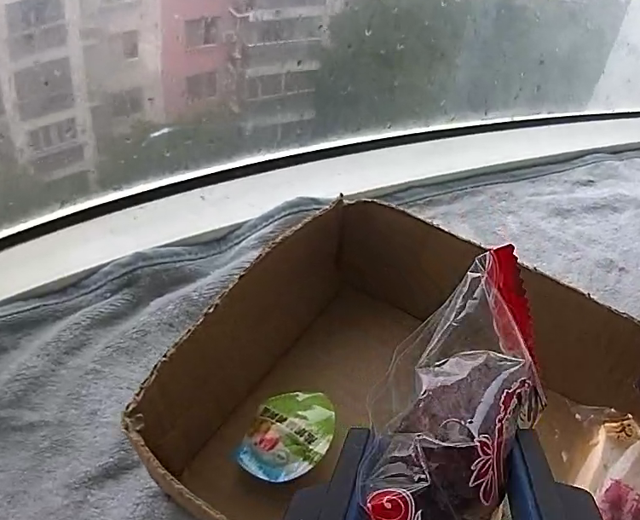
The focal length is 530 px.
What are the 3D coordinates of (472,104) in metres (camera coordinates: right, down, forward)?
(0.120, -0.130, 0.406)

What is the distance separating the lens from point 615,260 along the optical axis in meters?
0.34

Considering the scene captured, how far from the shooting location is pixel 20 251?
292 millimetres

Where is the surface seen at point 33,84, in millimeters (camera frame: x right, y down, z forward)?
(-164, -97, 249)

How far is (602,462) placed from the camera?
0.607 ft

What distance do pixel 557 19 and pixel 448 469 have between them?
0.41m

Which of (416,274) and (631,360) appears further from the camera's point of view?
(416,274)

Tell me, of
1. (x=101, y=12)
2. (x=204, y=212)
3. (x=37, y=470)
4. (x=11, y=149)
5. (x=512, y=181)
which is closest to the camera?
(x=37, y=470)

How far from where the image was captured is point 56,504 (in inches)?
7.97

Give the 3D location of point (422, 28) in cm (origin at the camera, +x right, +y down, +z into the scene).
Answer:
(6.4, -16.4, 33.9)

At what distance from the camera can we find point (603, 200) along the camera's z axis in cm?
40.2

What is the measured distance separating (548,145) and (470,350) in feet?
1.26

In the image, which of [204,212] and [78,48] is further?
[204,212]

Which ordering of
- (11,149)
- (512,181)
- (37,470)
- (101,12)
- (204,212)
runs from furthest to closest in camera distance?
(512,181)
(204,212)
(11,149)
(101,12)
(37,470)

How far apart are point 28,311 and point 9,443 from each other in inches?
3.15

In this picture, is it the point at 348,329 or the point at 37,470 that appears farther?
the point at 348,329

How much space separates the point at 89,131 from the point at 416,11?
223mm

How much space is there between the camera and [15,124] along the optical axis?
0.26 metres

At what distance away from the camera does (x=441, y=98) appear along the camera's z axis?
1.275ft

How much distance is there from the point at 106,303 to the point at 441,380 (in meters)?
0.23

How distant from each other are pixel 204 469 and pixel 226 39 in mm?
231

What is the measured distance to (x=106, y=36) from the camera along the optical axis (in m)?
0.25

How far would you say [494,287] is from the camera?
12.0 cm
